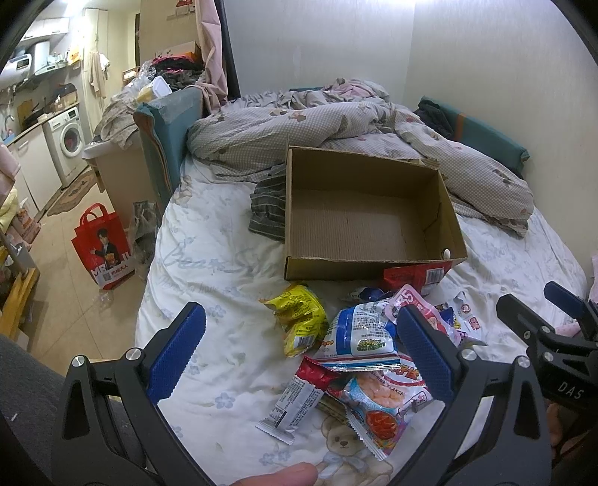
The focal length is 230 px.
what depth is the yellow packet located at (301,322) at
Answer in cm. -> 24.0 centimeters
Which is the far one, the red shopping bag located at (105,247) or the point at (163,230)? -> the red shopping bag located at (105,247)
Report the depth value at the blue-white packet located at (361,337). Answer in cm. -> 21.0 centimeters
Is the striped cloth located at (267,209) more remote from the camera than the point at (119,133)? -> no
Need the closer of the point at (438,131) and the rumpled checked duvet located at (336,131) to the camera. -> the rumpled checked duvet located at (336,131)
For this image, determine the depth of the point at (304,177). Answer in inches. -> 15.7 inches
